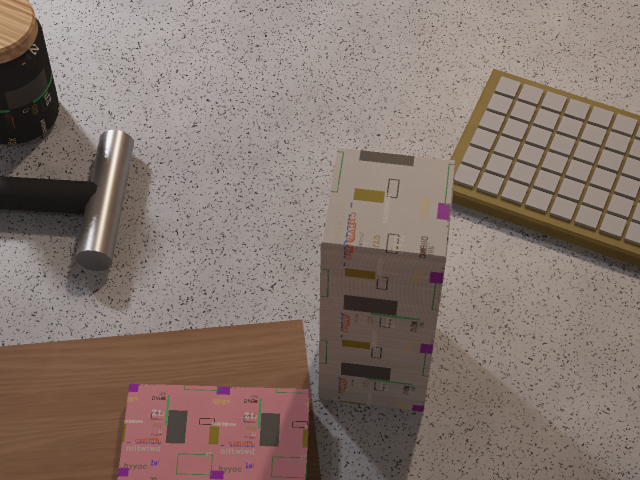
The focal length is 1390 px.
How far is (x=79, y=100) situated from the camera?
110.3 cm

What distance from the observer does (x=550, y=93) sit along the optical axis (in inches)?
42.86

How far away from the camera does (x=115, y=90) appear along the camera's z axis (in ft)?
3.639

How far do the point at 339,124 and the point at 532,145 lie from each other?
0.151 meters

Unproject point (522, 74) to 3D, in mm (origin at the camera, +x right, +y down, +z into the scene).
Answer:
(163, -134, 1122)

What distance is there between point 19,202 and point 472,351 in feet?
1.142

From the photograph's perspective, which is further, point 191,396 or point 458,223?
point 458,223

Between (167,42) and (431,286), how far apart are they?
418mm

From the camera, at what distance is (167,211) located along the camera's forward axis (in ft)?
3.420

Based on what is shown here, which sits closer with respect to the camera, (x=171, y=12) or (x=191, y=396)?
(x=191, y=396)

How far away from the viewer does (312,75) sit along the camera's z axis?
1120 mm

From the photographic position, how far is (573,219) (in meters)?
1.024

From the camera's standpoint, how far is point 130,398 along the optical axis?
93.3cm

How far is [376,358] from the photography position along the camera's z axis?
897 millimetres

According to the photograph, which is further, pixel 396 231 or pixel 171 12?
pixel 171 12

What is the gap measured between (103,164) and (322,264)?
282 millimetres

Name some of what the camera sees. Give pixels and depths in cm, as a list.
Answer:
- hammer (82, 198): 102.0 cm

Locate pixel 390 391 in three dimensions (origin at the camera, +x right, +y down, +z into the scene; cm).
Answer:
(4.7, 10.1, 93.1)
